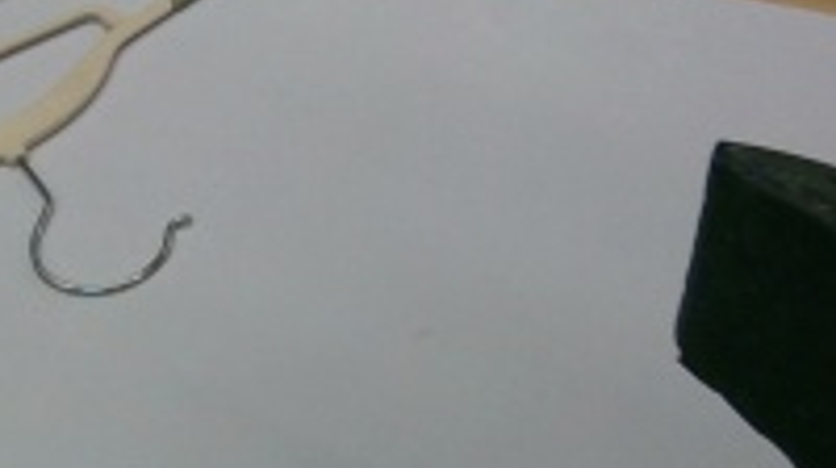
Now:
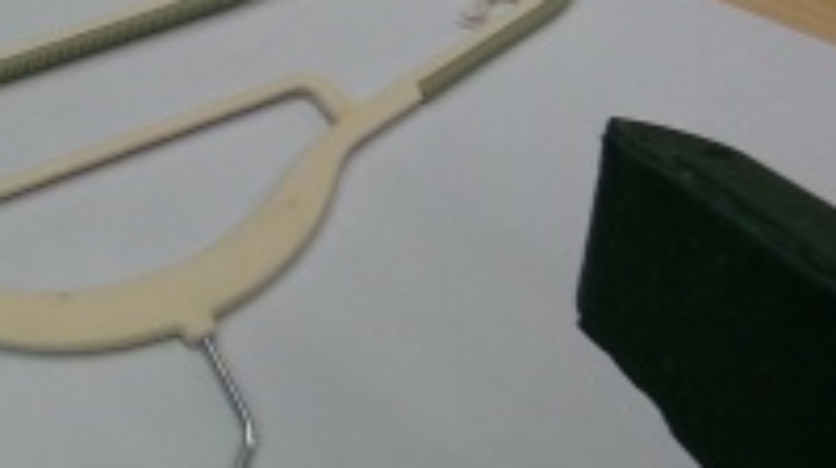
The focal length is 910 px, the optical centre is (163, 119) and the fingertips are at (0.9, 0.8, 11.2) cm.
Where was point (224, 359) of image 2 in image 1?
[34, 167]
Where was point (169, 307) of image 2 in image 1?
out of view
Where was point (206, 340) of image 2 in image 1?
[22, 160]
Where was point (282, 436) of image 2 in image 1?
[74, 202]
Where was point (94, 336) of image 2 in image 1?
out of view
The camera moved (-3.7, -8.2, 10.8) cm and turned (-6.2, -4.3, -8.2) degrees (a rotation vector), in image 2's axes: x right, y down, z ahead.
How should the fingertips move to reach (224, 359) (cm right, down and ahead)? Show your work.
Same point in image 1: (34, 167)
Lens distortion: small
Corrected for the turn = (34, 167) rotated by (6.2, 4.3, 8.2) degrees = (104, 55)
Shift in y = 55 - 359 = -304 px
Pixels from centre = 55 - 119 = -64 px
Depth = (focal length * move down - pixels from centre * move ahead) / shift = (910 * (-8.2) - (-64) * 10.8) / (-304) = (-7462 - (-691.2)) / (-304) = -6770.8 / (-304) = 22.3 cm
Right of the camera = (x - centre x) * depth / focal length = (224 - 163) * 22.3 / 910 = 1.5 cm
Down from the camera = (y - centre y) * depth / focal length = (359 - 119) * 22.3 / 910 = 5.9 cm
Offset = (right, down, depth) - fingertips = (1.5, 5.9, 22.3) - (0.9, 0.8, 11.2) = (0.6, 5.1, 11.1) cm
Between the fingers? no
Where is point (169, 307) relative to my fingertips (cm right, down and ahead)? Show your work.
Same point in image 1: out of view, so can't triangulate
Estimated depth ~ 23.4 cm
Right of the camera = (x - centre x) * depth / focal length = (169 - 163) * 23.4 / 910 = 0.2 cm
Down from the camera = (y - centre y) * depth / focal length = (307 - 119) * 23.4 / 910 = 4.8 cm
Offset = (right, down, depth) - fingertips = (0.2, 4.8, 23.4) - (0.9, 0.8, 11.2) = (-0.7, 4.0, 12.2) cm
Between the fingers? no
